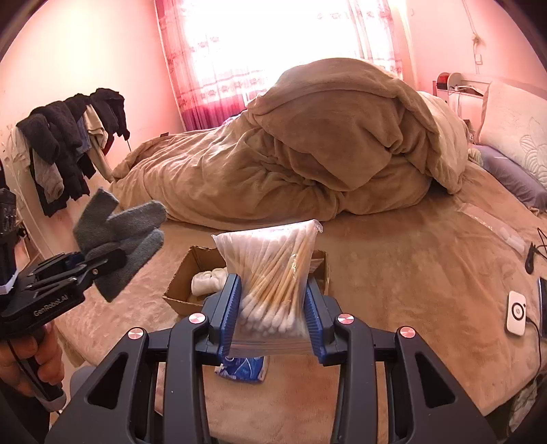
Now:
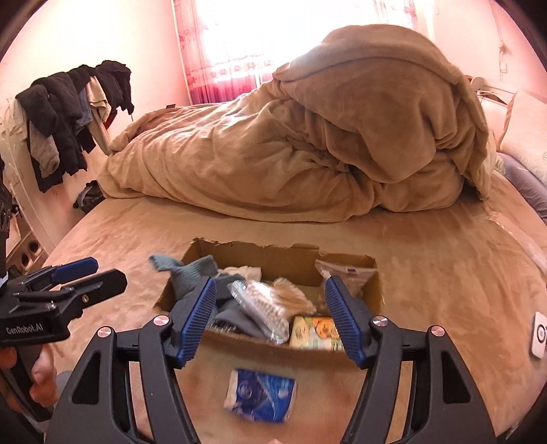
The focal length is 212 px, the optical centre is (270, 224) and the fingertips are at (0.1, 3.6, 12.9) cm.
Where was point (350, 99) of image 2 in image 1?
[300, 129]
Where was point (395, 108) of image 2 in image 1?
[336, 130]
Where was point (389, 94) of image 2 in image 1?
[329, 120]
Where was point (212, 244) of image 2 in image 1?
[204, 250]
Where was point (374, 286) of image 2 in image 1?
[322, 271]
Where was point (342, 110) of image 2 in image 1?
[295, 138]
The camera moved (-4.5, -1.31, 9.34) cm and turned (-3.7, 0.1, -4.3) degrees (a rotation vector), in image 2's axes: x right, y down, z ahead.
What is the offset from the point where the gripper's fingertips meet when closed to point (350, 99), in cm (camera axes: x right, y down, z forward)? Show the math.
Same point in image 1: (300, 129)
Lens distortion: too large to triangulate
Estimated depth ≈ 23.7 cm
Right of the camera ≈ 11.0 cm
Down from the camera ≈ -17.0 cm
Offset = (right, down, depth) - fingertips = (11.0, -17.0, 23.7) - (0.1, 3.6, 12.9) = (10.9, -20.6, 10.8) cm
Would the fingertips close on that exact spot? no
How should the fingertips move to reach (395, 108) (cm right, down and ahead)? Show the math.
Same point in image 1: (336, 130)
Lens distortion: too large to triangulate
Estimated depth ≈ 21.4 cm
Right of the camera ≈ 16.7 cm
Down from the camera ≈ -15.4 cm
Offset = (right, down, depth) - fingertips = (16.7, -15.4, 21.4) - (0.1, 3.6, 12.9) = (16.6, -19.0, 8.5) cm
Would the fingertips close on that exact spot? no
